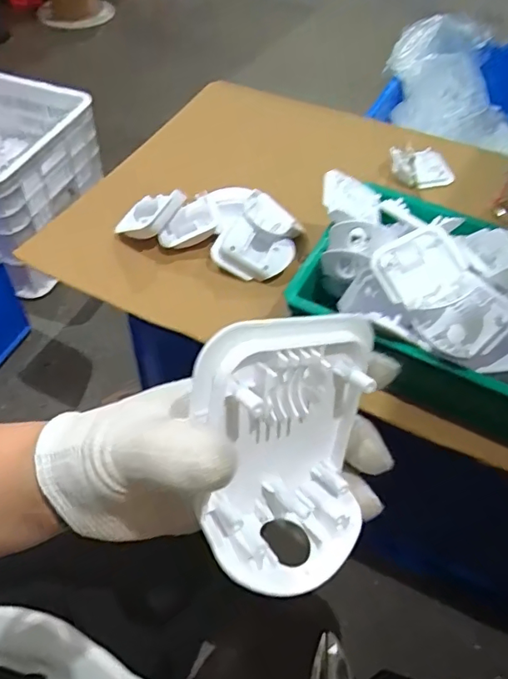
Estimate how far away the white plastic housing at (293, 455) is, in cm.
20.4
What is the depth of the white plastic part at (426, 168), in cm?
84.4
